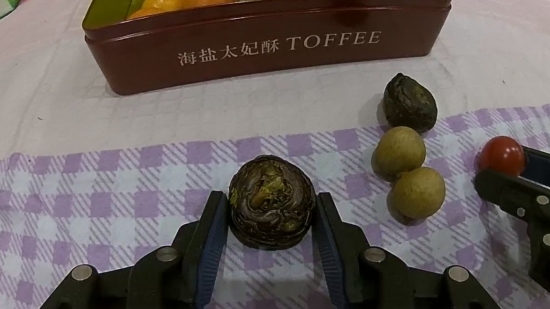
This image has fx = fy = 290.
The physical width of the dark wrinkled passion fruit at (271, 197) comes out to 0.034 metres.
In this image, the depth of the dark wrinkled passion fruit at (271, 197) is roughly 0.107 metres.
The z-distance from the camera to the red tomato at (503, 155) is 0.118 metres.
